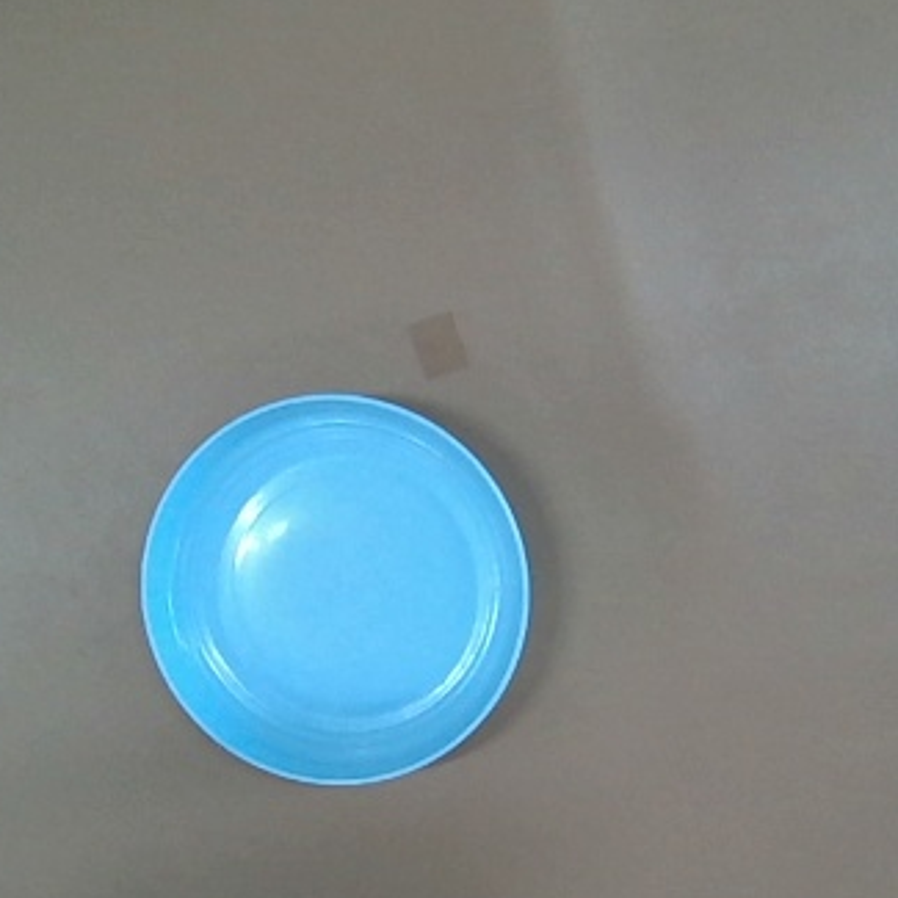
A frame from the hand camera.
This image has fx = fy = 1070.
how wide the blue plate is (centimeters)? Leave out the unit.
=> 19.7
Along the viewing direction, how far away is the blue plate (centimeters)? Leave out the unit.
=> 55.8
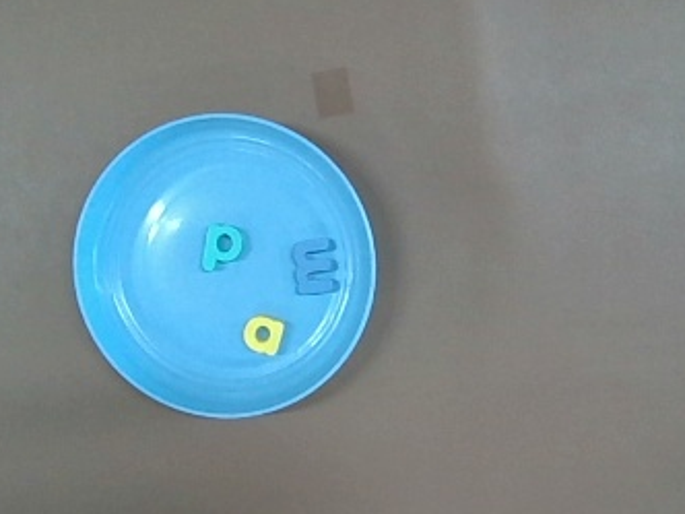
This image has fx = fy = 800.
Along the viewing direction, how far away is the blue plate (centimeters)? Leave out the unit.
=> 53.8
